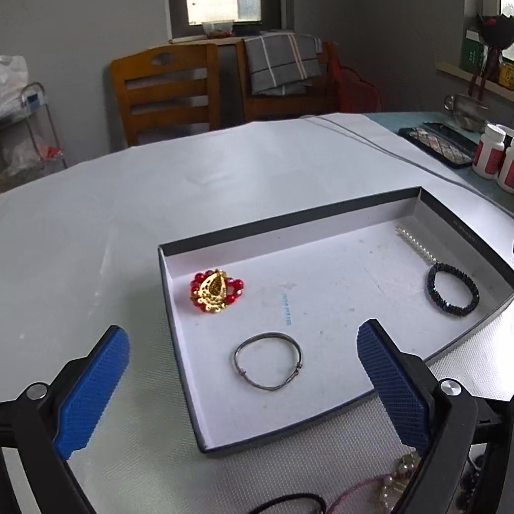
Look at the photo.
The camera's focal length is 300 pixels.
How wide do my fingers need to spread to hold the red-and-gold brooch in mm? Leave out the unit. 44
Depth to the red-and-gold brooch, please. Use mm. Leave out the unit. 250
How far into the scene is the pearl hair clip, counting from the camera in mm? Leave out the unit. 288
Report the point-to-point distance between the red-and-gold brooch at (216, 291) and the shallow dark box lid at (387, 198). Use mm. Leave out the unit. 205
